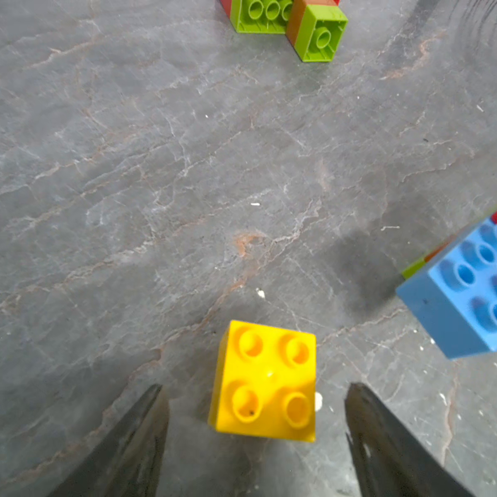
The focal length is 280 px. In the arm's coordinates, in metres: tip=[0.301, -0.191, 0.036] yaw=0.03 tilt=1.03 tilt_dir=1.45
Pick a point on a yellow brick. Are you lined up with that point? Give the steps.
Yellow brick: pixel (266, 383)
Where the gripper would land if it went straight down: (257, 407)
Error right in the picture ≈ 0.001 m
Error up in the picture ≈ 0.006 m
Picture right, in the arm's axes = (cos(yaw), sin(yaw)) = (cos(0.03), sin(0.03)) = (1.000, 0.030)
Picture up, in the arm's axes = (-sin(yaw), cos(yaw)) = (-0.030, 1.000)
Move = error right × picture right + error up × picture up = 0.001 × (1.000, 0.030) + 0.006 × (-0.030, 1.000) = (0.001, 0.006) m
New position = tip + move = (0.301, -0.191) + (0.001, 0.006) = (0.302, -0.185) m
Distance to move = √(0.001² + 0.006²) = 0.006 m
Lined up (within 0.02 m)? 0.006 < 0.02, so yes
